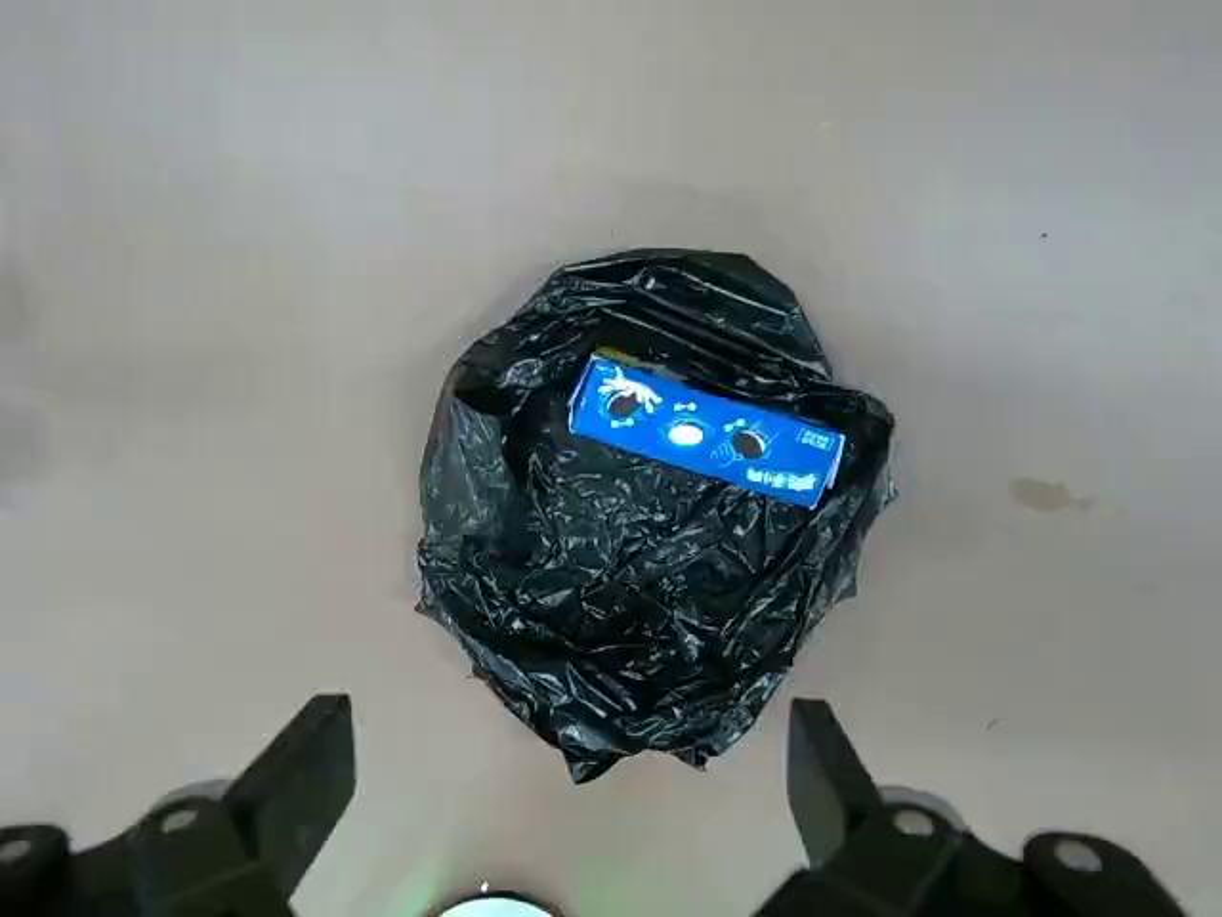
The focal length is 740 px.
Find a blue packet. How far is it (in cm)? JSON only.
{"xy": [625, 405], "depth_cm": 47.5}
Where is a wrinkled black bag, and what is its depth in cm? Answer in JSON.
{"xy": [634, 600], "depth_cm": 57.9}
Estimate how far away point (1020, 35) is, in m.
0.471
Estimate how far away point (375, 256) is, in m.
0.507
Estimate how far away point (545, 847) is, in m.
0.663
